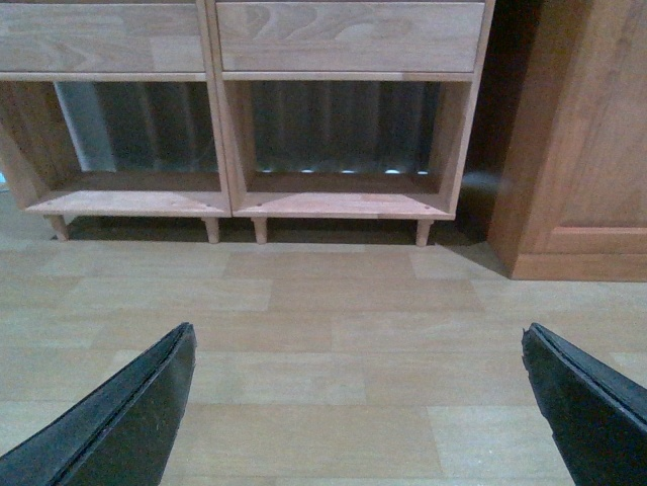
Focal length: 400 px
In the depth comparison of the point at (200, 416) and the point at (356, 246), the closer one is the point at (200, 416).
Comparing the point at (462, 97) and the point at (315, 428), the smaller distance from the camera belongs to the point at (315, 428).
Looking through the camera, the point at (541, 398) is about 9.2 cm away.
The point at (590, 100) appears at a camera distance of 80.4 cm.
